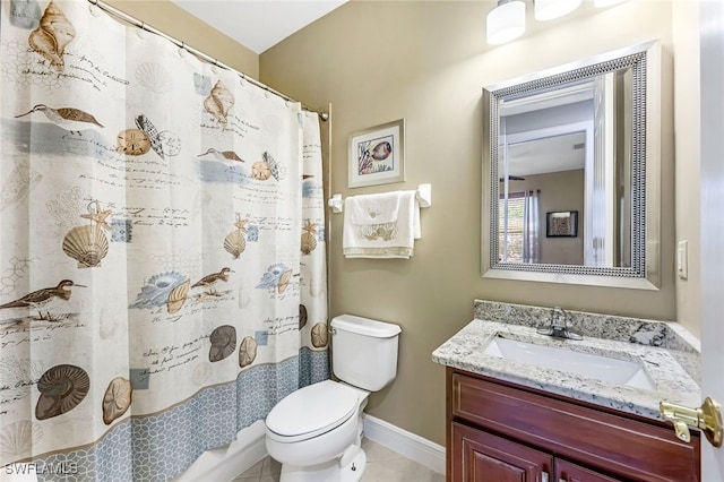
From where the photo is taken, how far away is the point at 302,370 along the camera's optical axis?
6.02 feet

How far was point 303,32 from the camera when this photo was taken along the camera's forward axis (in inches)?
79.7

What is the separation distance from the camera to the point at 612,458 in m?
0.74

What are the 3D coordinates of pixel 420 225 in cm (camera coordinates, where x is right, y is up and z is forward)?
(31, 8, 156)

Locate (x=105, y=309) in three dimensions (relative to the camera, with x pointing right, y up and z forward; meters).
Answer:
(-0.89, -0.24, 1.01)

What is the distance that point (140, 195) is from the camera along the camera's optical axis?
44.8 inches

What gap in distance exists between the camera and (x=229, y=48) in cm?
209

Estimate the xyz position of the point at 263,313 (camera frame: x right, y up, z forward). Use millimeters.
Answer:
(-531, -392, 1568)

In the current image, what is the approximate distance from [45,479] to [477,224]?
1.84m

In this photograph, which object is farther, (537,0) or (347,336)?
(347,336)

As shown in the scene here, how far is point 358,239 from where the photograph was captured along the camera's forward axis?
1.72 metres

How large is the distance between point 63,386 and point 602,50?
2280 millimetres

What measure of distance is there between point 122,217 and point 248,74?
5.48 ft

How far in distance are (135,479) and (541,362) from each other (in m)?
1.65

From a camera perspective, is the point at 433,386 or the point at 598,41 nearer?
the point at 598,41

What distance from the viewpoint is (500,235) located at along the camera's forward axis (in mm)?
1338

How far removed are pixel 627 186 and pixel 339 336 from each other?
4.83ft

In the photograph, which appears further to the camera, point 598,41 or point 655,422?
point 598,41

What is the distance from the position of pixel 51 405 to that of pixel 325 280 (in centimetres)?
123

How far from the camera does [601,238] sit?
3.76ft

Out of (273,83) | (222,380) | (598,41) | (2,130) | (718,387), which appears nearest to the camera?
(718,387)

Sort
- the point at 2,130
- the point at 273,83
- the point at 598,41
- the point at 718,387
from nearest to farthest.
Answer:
the point at 718,387, the point at 2,130, the point at 598,41, the point at 273,83

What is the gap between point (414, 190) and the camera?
1.56m
